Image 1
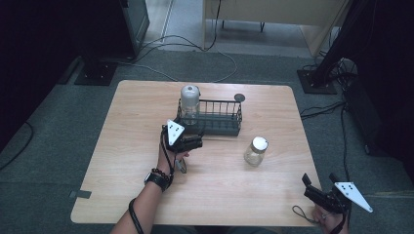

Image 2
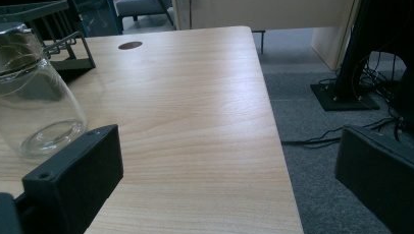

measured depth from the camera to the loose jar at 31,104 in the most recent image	7 inches.
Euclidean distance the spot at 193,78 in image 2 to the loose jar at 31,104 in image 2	7 inches.
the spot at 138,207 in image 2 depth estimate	6 inches.
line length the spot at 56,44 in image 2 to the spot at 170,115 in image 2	8 inches.
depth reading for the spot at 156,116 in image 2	10 inches.
